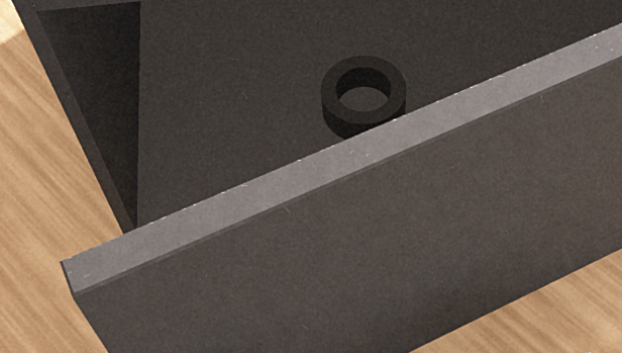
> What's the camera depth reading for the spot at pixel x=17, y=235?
51.8 cm
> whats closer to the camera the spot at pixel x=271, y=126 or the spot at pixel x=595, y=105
the spot at pixel x=595, y=105
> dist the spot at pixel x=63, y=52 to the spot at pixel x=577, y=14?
33.0 cm
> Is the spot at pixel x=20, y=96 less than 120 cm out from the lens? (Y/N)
Y
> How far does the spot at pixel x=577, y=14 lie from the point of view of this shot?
57.1 cm
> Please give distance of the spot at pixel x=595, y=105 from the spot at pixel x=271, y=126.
23.8 cm
